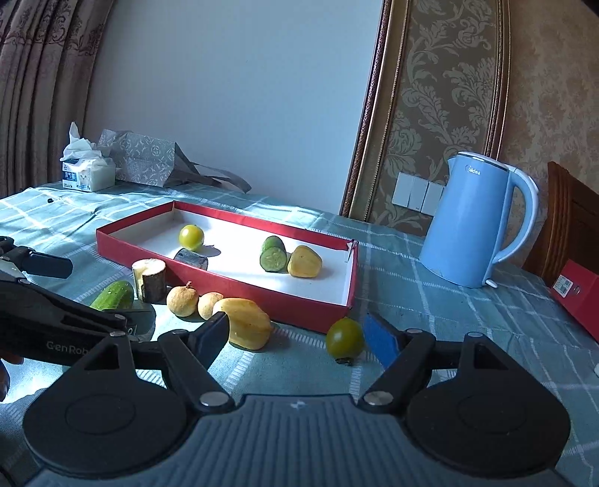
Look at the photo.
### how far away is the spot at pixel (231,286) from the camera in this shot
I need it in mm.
255 millimetres

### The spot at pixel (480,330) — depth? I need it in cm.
30.0 centimetres

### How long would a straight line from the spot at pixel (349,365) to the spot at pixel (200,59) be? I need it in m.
1.031 metres

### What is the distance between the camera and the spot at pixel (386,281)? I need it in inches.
15.7 inches

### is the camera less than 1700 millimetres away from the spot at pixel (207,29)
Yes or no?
yes

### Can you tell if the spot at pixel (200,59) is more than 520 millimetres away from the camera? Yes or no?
yes

